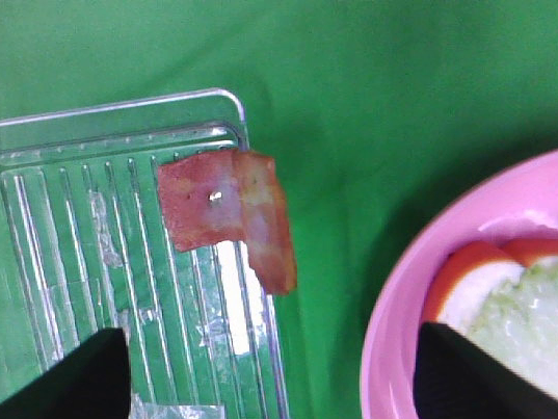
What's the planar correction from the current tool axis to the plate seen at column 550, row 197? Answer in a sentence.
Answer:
I'd say 11.9 cm right and 0.7 cm up.
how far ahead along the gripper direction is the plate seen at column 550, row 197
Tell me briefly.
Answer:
Around 10.4 cm forward.
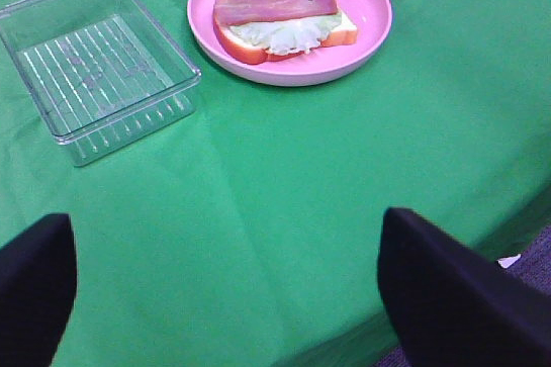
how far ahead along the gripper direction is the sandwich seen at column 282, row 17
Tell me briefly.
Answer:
Around 40.8 cm forward.
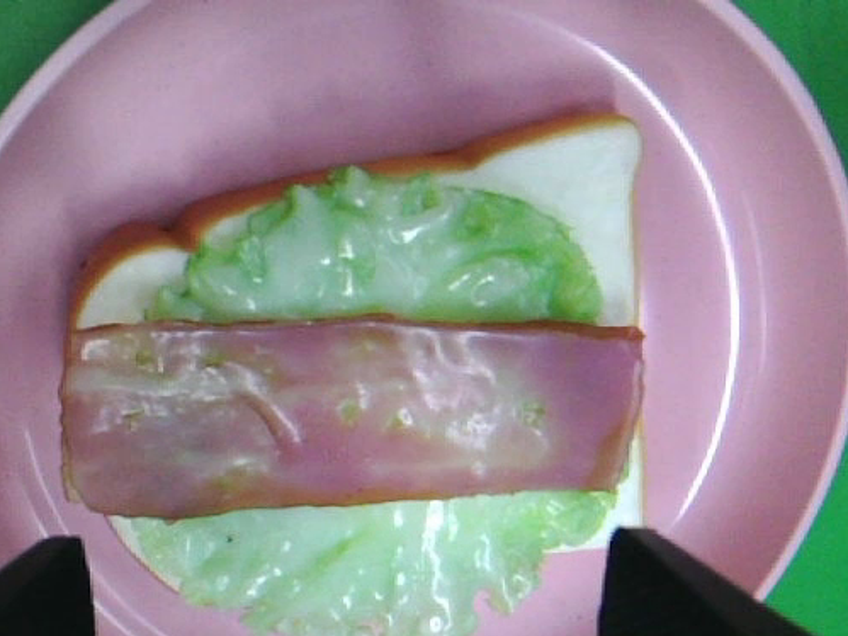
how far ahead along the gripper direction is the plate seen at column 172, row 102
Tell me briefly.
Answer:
Around 8.1 cm forward.
